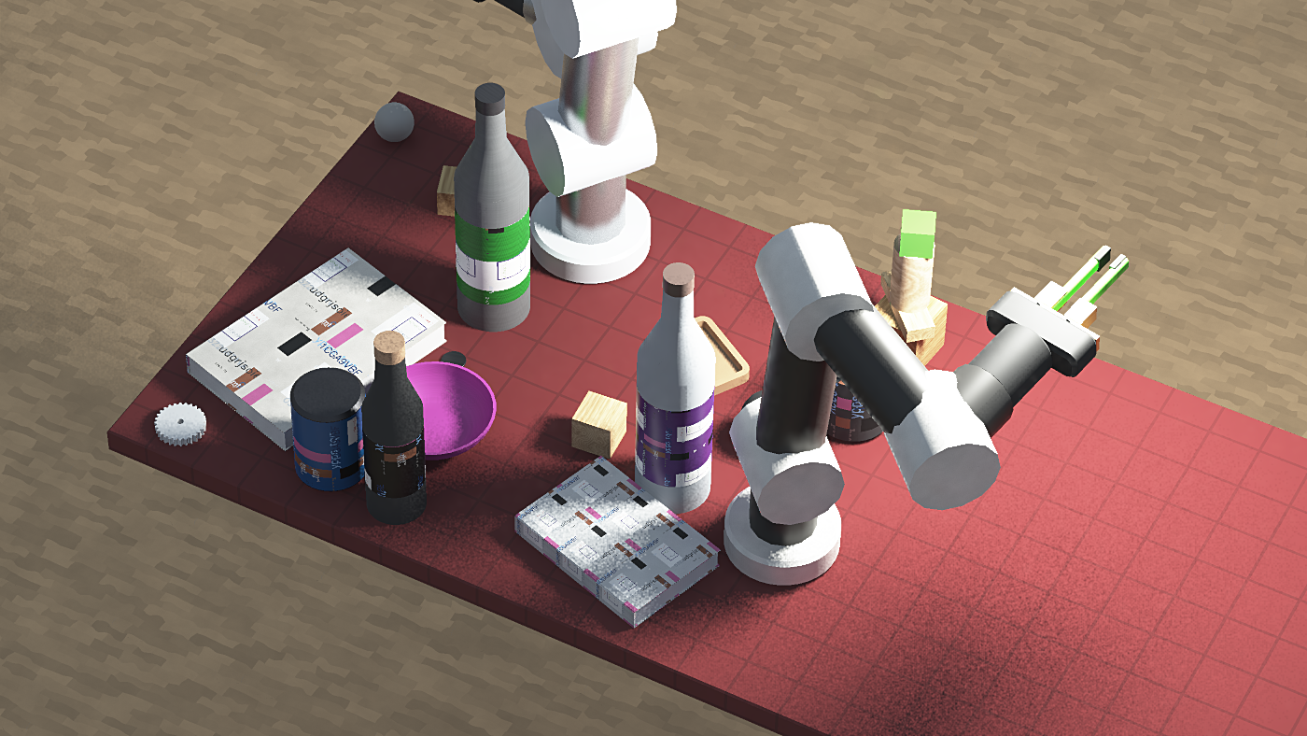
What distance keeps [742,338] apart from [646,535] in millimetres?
310

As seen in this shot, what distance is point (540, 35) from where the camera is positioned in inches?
172.73

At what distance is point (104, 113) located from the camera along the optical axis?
5719mm

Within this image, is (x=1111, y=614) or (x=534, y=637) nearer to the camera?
(x=1111, y=614)

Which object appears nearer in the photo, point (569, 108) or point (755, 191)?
point (569, 108)

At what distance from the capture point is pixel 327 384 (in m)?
4.03

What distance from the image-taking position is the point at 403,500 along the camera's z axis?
158.54 inches

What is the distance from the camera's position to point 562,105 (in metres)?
4.15

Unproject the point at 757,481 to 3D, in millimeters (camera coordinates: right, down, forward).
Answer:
(99, 108, 3909)

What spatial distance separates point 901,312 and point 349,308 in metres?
0.57

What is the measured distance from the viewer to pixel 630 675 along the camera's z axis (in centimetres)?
504.0

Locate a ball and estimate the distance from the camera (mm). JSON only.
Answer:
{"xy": [394, 121], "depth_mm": 4398}

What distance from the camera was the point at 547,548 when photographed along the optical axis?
401.4 centimetres

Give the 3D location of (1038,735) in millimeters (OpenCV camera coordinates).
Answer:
(365, 349, 3882)

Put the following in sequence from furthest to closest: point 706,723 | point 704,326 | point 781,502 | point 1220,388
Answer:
point 1220,388, point 706,723, point 704,326, point 781,502

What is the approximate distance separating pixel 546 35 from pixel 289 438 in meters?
0.56

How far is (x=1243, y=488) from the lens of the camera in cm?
410.3

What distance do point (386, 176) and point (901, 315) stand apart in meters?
0.61

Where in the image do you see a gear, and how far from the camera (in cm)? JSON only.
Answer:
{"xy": [180, 424], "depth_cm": 412.7}
